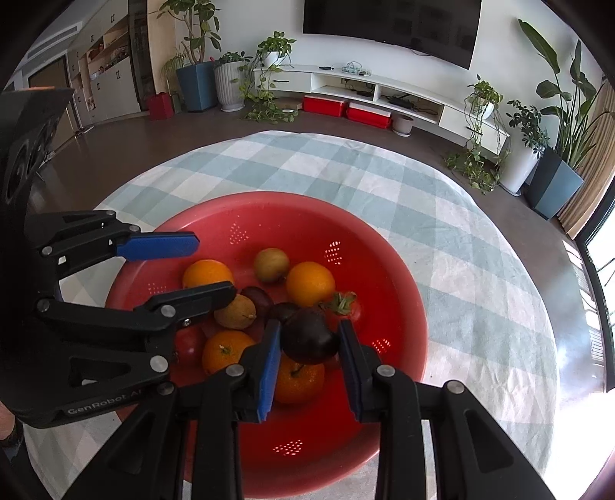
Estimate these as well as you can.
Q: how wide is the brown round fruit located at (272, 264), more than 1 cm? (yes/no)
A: Yes.
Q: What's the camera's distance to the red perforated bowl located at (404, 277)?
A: About 13.7 cm.
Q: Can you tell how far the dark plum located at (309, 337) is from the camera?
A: About 11.0 cm.
